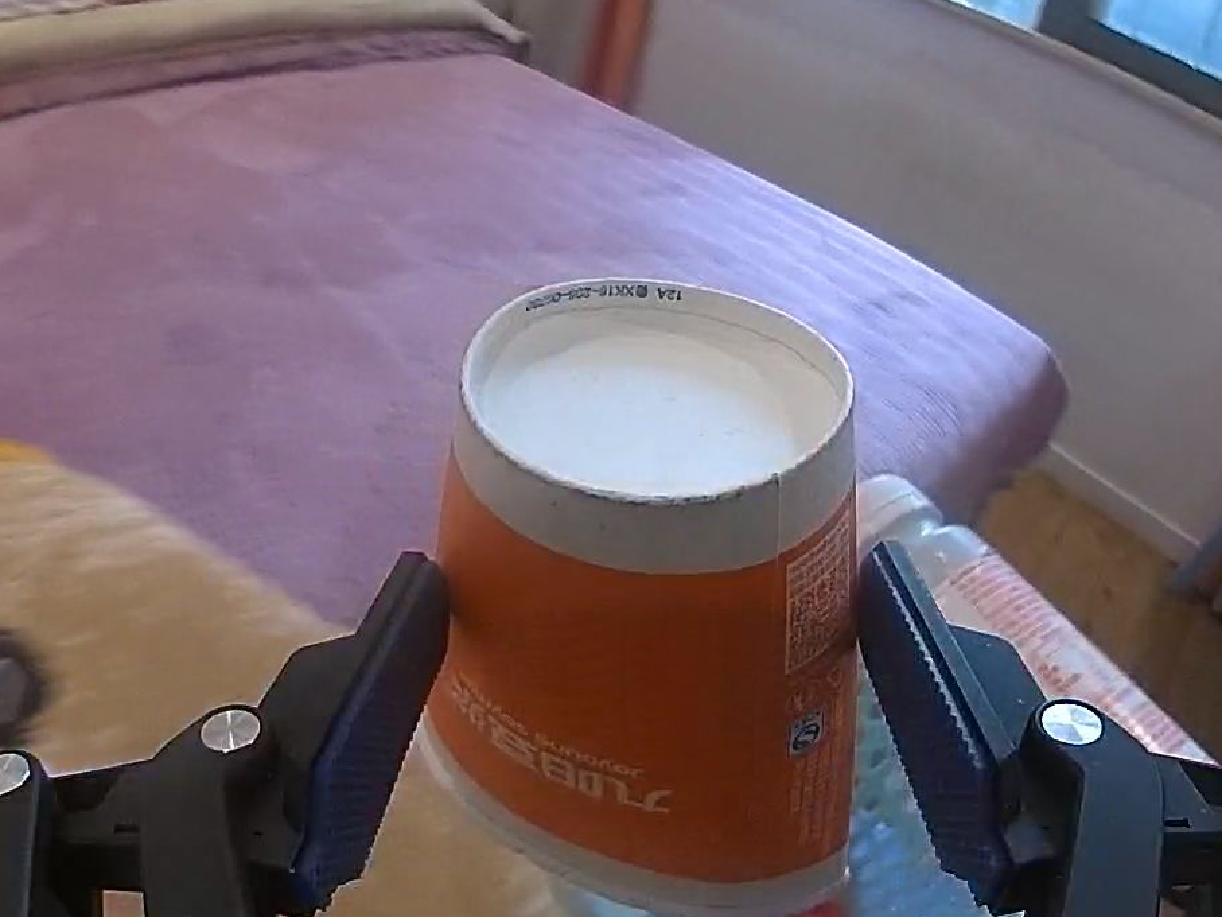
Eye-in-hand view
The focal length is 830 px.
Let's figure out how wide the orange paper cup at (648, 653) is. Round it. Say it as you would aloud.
Two inches.
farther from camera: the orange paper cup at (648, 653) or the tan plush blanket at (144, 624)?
The tan plush blanket.
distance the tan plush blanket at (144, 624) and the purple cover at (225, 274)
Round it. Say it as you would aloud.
Twenty-five inches.
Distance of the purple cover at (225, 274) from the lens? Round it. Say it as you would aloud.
Thirty-one inches.
